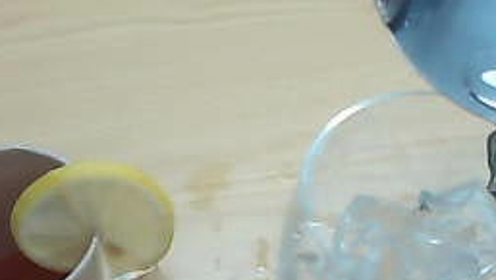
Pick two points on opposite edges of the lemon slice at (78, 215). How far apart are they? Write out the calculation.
True size ≈ 5.8 cm
Edge pixels: (13, 210), (174, 224)
Size in the image = √((174 − 13)² + (224 − 210)²) = 162 px
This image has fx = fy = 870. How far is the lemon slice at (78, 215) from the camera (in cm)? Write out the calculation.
Depth = focal length × true size / size in the image = 870 × 5.8 / 162 = 31.1 cm
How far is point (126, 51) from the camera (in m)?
0.518
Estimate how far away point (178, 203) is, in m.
0.451
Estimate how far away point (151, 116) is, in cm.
48.7
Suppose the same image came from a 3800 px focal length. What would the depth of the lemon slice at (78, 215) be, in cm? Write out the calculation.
Depth = focal length × true size / size in the image = 3800 × 5.8 / 162 = 136.0 cm
